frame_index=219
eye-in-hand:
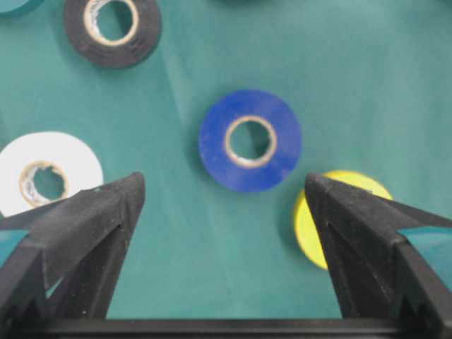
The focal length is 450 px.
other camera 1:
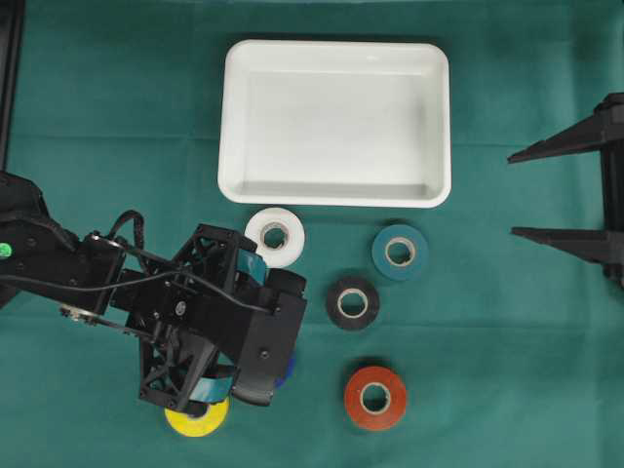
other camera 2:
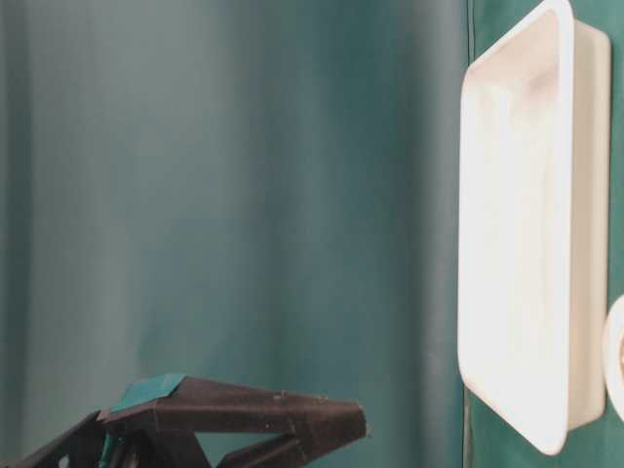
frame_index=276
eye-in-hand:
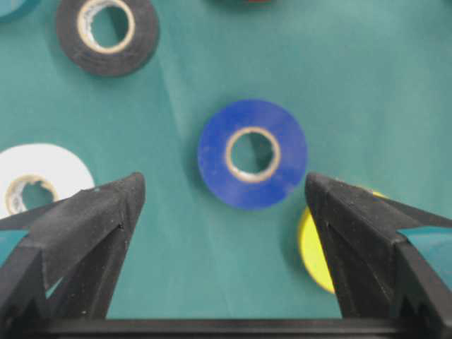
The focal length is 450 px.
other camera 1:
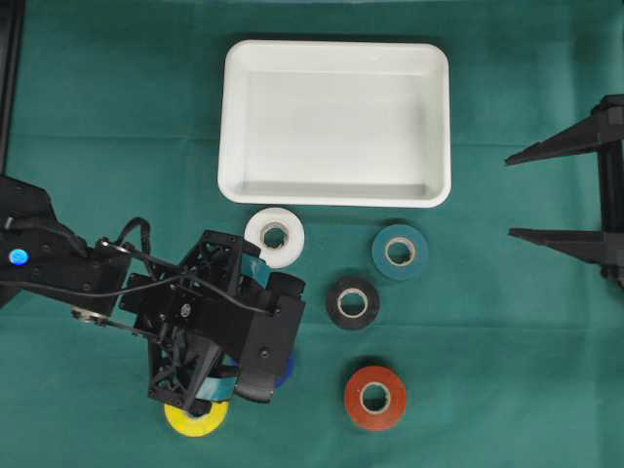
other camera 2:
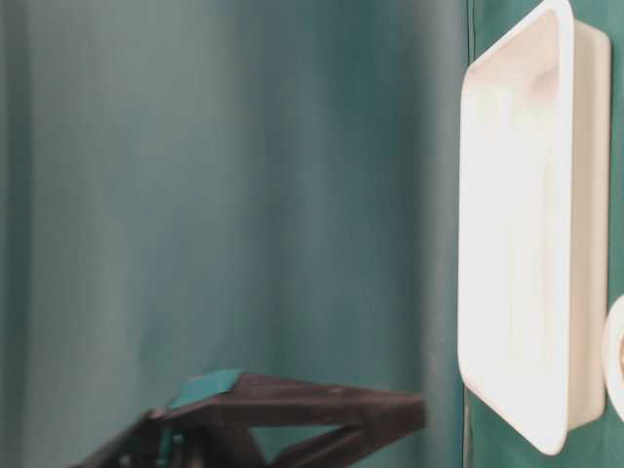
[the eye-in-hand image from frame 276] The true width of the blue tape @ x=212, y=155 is 0.075 metres.
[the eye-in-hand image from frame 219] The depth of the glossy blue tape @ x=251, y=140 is 0.343 metres.
